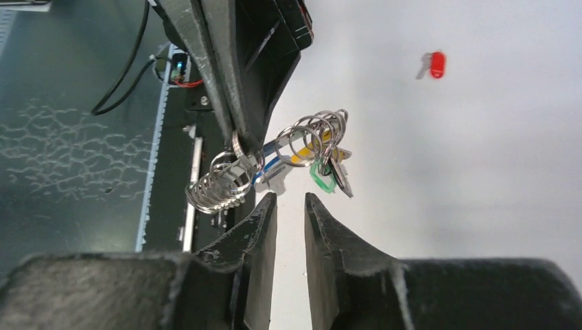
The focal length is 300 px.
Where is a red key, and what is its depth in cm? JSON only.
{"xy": [439, 58], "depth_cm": 46.5}
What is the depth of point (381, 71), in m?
0.474
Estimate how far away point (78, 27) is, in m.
0.555
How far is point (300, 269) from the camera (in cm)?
38.9
